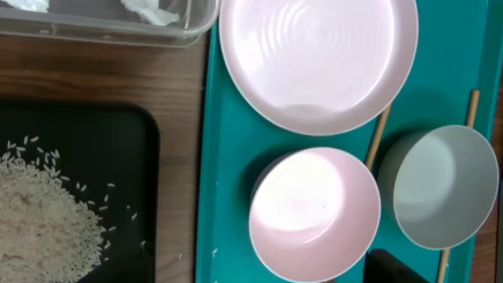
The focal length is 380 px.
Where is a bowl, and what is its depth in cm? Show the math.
Position in the image: (315, 209)
Opposite edges: (249, 216), (380, 216)
Apparent span = 380 - 249 = 131 px
Physical span ~ 11.7 cm
Distance = focal length * physical span / apparent span = 380 * 11.7 / 131 = 33.9 cm
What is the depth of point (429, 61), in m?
0.381
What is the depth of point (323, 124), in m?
0.346
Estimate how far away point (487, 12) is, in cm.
39.2
